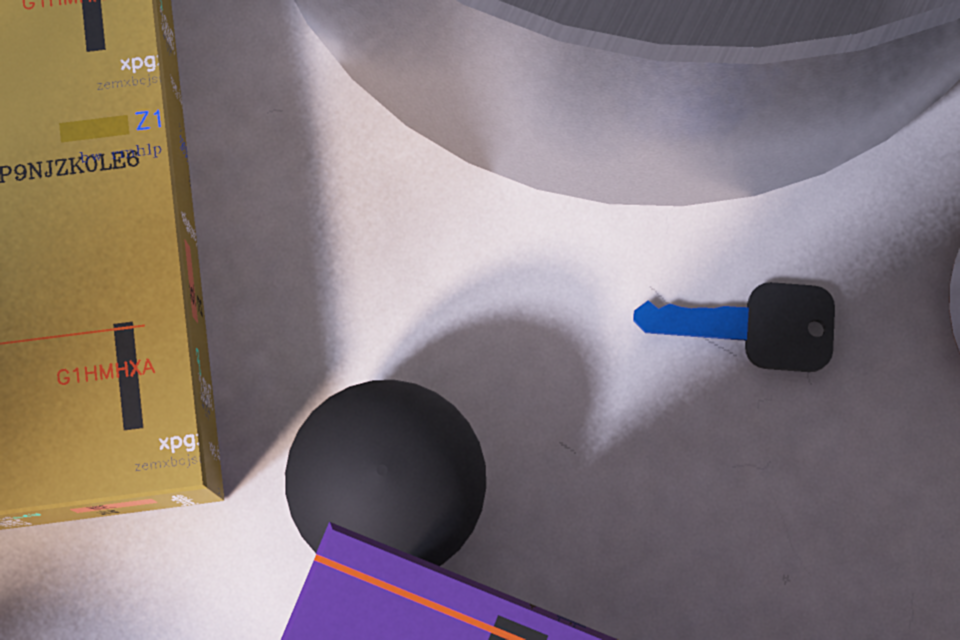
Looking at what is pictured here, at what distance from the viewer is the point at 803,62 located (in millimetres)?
334

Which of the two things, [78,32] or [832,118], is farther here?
[78,32]

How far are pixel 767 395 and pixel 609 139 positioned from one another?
82 mm

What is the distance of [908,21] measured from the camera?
0.33 metres

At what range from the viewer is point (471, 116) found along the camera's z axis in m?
0.40

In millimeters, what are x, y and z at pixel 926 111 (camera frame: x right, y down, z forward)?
(104, -48, 449)

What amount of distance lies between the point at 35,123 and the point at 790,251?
0.559 ft

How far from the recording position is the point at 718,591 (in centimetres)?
42.9

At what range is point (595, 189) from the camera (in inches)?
17.03

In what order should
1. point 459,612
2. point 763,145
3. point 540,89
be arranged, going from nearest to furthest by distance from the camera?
point 459,612 < point 540,89 < point 763,145

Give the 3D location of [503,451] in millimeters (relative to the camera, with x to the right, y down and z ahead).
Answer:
(5, 29, 434)

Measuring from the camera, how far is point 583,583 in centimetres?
42.9

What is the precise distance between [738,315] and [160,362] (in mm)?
130

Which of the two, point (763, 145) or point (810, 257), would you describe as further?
point (810, 257)

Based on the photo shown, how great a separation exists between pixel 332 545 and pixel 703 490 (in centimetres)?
21.2

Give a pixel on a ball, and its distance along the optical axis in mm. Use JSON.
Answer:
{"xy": [388, 470], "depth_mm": 390}

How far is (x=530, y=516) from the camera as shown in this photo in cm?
43.1

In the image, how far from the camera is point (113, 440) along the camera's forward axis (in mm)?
402
